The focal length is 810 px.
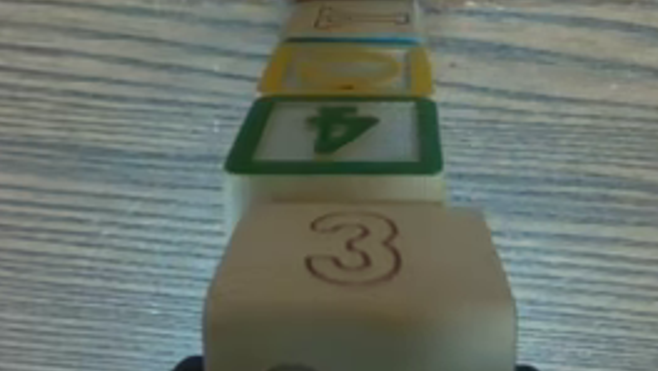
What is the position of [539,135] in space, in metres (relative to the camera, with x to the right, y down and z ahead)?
(0.052, -0.012, 0.196)

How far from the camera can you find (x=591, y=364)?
0.224m

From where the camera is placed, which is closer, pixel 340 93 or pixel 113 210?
pixel 340 93

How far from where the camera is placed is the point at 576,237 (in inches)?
8.16

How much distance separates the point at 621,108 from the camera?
0.191 m

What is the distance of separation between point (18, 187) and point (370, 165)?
14.0cm

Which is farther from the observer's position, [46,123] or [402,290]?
[46,123]

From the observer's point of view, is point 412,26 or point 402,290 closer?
point 402,290

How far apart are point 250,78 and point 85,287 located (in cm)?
7.7

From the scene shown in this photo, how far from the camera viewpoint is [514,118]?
0.638 ft

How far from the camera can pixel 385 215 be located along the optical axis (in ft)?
0.304

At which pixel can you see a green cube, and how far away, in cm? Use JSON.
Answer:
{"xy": [332, 133], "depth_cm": 11.2}

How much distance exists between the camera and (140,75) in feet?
0.650

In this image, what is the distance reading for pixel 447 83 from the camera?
7.56 inches

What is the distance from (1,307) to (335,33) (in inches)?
5.28

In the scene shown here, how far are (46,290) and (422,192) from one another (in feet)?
0.517

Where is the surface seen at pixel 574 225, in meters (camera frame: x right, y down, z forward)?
(0.063, 0.010, 0.206)

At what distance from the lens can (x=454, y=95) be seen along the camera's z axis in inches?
7.61
